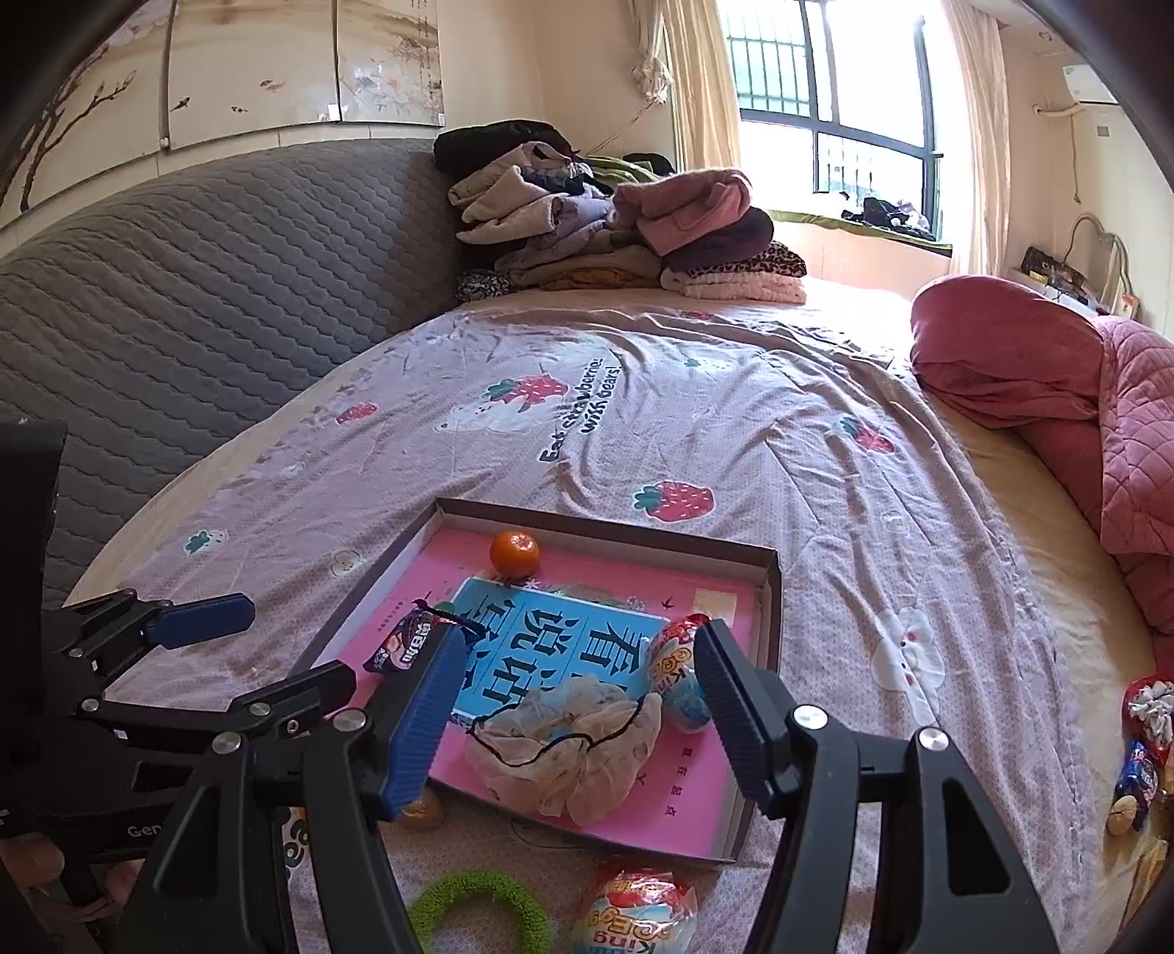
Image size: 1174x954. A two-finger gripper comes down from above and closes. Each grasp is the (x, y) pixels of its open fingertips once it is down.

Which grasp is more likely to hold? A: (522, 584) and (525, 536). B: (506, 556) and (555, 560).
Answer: A

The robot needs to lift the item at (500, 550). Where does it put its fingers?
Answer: [[470, 561], [564, 556]]

